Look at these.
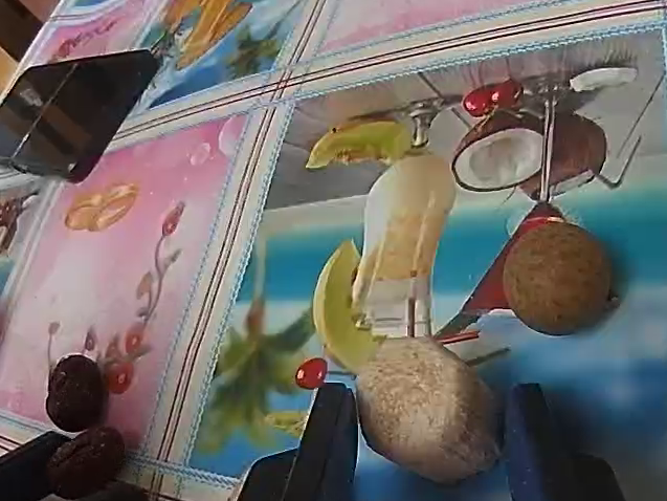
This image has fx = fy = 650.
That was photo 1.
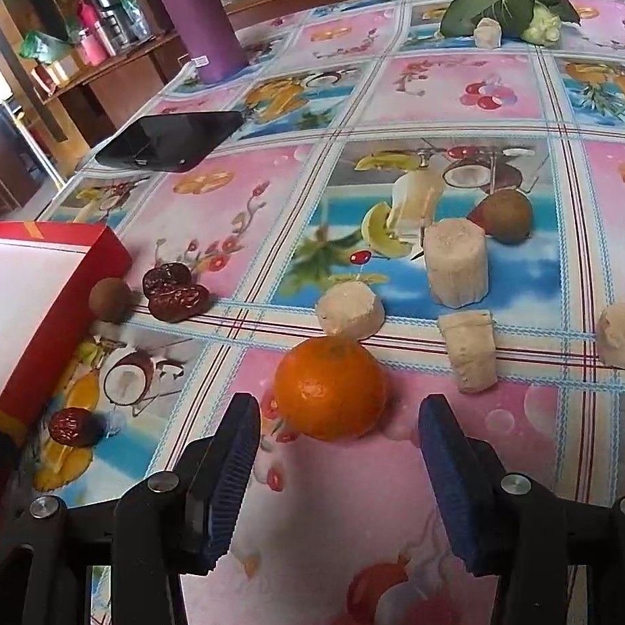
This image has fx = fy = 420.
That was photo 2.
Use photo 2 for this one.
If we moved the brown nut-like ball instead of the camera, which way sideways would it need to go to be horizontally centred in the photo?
right
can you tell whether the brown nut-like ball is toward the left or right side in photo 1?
right
